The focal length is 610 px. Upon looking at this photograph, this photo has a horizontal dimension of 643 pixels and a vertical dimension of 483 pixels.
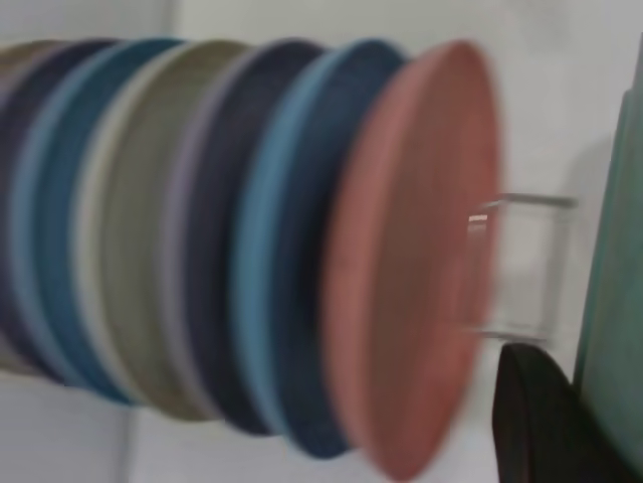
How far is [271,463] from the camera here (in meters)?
0.401

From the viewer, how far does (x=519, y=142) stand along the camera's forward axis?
342 millimetres

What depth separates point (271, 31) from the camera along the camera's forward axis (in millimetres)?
422

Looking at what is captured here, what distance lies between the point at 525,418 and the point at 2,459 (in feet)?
1.529

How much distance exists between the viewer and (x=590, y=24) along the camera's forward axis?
1.086ft

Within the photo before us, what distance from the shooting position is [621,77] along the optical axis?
0.323 meters

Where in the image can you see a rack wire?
[521,201]

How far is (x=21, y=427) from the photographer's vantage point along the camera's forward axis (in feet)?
1.545

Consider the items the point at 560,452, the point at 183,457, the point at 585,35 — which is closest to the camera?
the point at 560,452

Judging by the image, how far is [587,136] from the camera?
1.078 feet

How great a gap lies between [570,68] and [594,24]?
25 mm

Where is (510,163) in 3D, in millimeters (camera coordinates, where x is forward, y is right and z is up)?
(344, 101, 47)

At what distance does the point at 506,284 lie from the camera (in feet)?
1.121

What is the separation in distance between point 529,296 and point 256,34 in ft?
0.830

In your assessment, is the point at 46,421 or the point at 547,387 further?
the point at 46,421

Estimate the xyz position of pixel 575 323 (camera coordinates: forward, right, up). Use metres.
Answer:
(0.327, 0.130, -0.039)

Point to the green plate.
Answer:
(613, 301)

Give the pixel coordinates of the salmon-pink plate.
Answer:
(422,262)

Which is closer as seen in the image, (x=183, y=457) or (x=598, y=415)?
(x=598, y=415)
